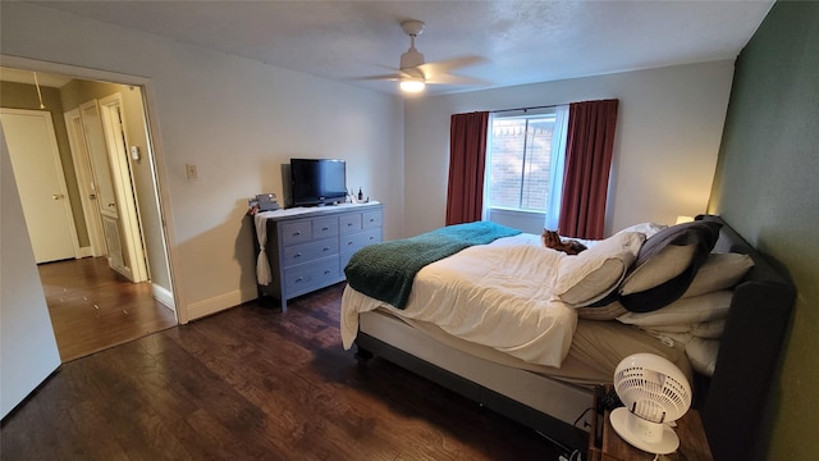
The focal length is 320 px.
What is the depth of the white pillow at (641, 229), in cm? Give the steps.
Opposite edges: (615, 235), (667, 226)
True span ≈ 38.5 cm
Apparent span = √((667 - 615)² + (235 - 226)²) = 53 px
Distance = focal length × true span / apparent span = 320 × 38.5 / 53 = 232.5 cm
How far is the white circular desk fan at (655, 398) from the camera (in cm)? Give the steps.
Opposite edges: (650, 353), (650, 453)
True span ≈ 31.2 cm
Apparent span = 453 - 353 = 100 px
Distance = focal length × true span / apparent span = 320 × 31.2 / 100 = 99.8 cm
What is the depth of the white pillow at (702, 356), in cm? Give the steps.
Opposite edges: (704, 338), (704, 375)
True span ≈ 15.3 cm
Apparent span = 375 - 338 = 37 px
Distance = focal length × true span / apparent span = 320 × 15.3 / 37 = 132.3 cm
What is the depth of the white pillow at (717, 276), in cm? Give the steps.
Opposite edges: (681, 298), (753, 261)
True span ≈ 33.6 cm
Apparent span = √((753 - 681)² + (298 - 261)²) = 81 px
Distance = focal length × true span / apparent span = 320 × 33.6 / 81 = 132.7 cm
